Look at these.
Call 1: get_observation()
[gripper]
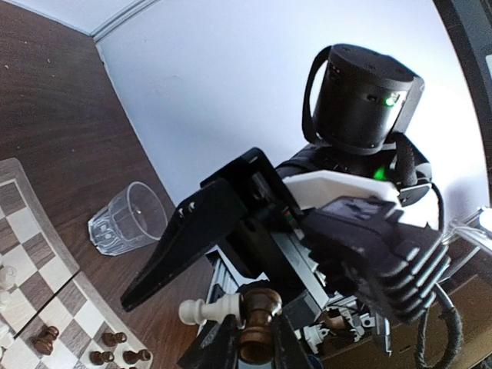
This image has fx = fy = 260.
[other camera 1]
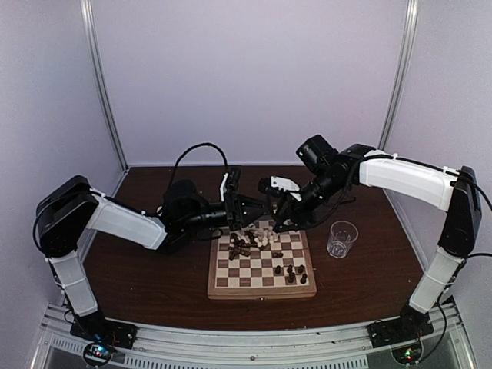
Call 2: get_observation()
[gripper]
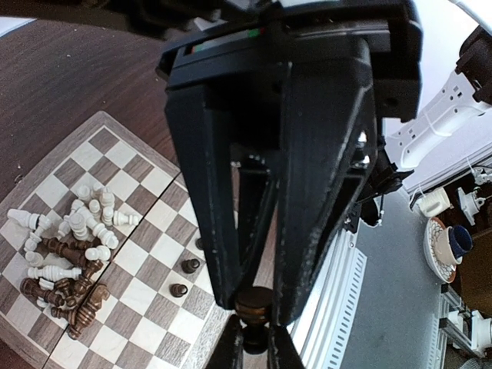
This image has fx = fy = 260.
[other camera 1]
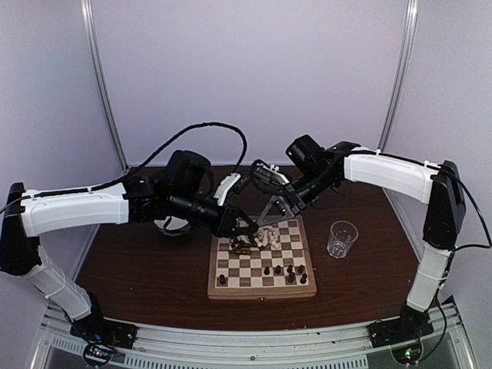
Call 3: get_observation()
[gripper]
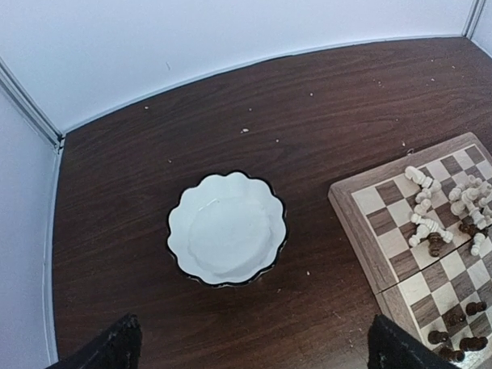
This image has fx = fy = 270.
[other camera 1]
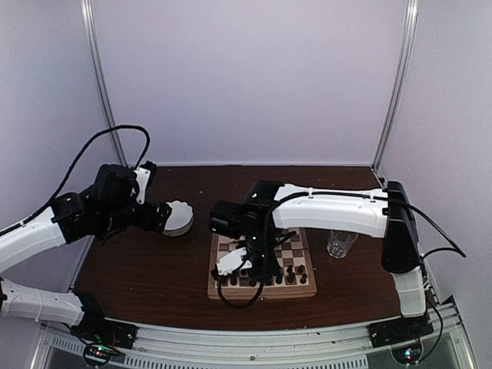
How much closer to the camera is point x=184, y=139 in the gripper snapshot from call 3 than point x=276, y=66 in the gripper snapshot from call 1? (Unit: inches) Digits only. 6.2
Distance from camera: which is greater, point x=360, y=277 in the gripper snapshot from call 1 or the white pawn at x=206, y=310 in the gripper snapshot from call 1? white pawn at x=206, y=310 in the gripper snapshot from call 1
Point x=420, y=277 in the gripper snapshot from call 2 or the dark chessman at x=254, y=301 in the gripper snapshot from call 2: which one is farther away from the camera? point x=420, y=277 in the gripper snapshot from call 2
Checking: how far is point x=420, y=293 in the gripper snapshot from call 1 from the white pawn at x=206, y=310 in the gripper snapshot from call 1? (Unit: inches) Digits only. 3.5
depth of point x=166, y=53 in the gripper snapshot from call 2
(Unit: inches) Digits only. 3.7
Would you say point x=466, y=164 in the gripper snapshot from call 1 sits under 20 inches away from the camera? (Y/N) N
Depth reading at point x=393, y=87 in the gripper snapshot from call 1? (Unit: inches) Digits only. 4.9
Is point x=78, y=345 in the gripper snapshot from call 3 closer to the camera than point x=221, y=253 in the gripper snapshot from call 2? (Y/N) N
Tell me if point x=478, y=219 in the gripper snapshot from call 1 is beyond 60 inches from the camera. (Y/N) N
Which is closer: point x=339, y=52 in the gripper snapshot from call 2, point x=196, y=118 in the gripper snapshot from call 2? point x=339, y=52 in the gripper snapshot from call 2
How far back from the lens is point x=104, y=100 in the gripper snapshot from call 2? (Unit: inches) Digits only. 13.1
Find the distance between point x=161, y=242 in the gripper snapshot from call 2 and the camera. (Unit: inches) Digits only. 10.8
